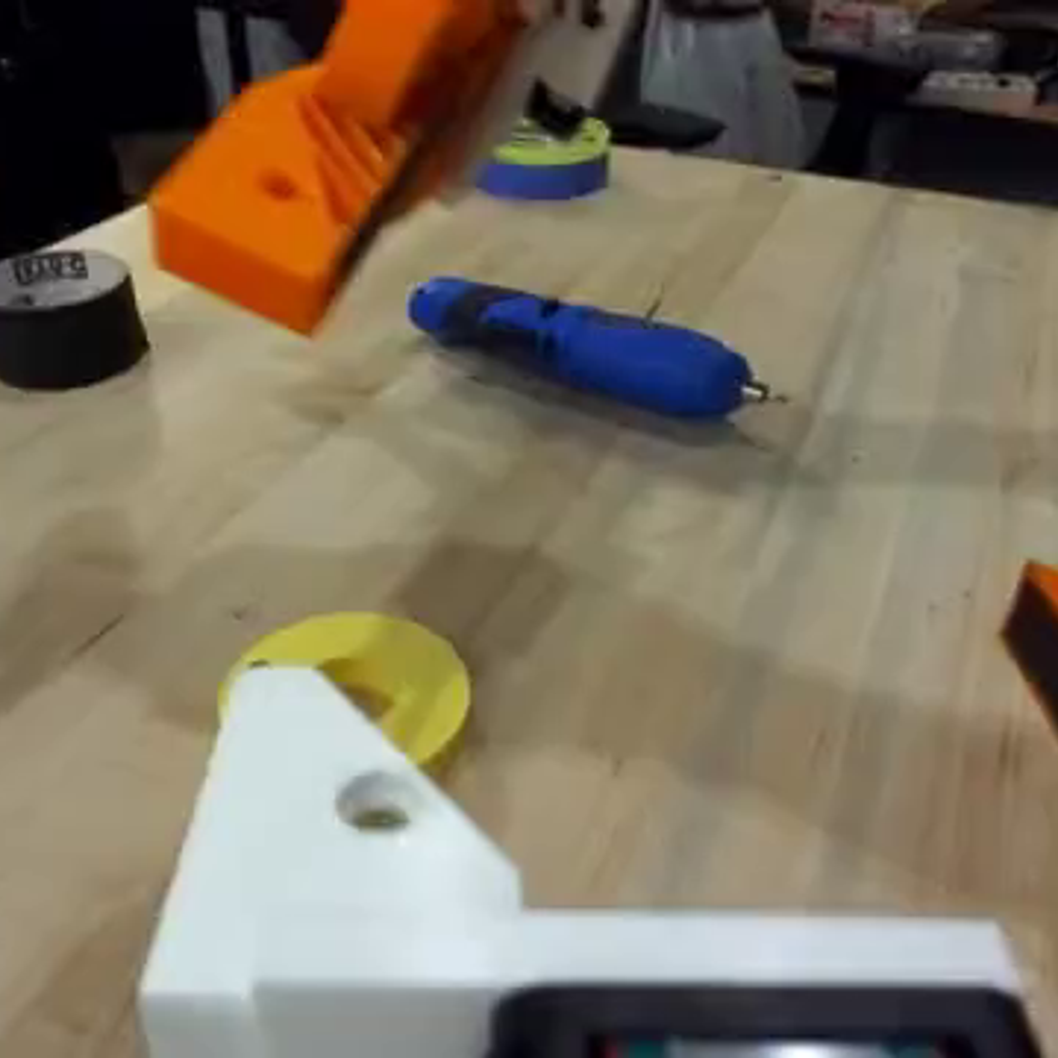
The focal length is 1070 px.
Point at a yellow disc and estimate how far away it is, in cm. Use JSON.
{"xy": [383, 656], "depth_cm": 39.6}
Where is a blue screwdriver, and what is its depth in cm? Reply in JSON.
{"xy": [656, 365], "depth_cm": 55.2}
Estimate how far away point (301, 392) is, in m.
0.591
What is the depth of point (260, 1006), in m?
0.106
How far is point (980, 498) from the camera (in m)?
0.518
